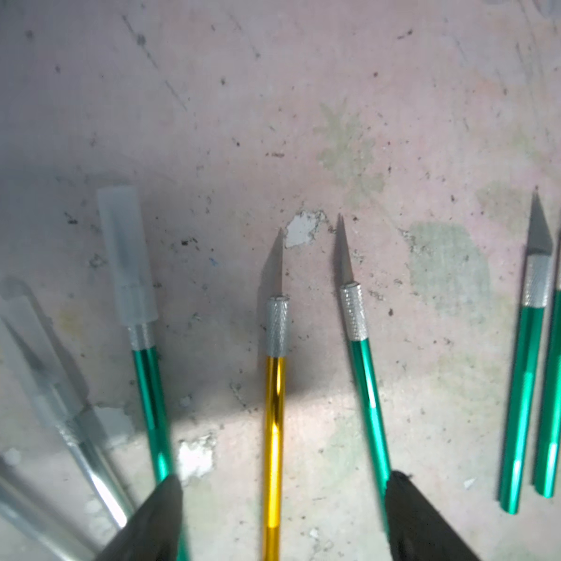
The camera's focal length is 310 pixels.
**Question:** What's the distance from the claw tips to the green knife located at (x=125, y=252)? A rough figure will do.
**Answer:** The straight-line distance between the gripper tips and the green knife located at (x=125, y=252) is 3 inches.

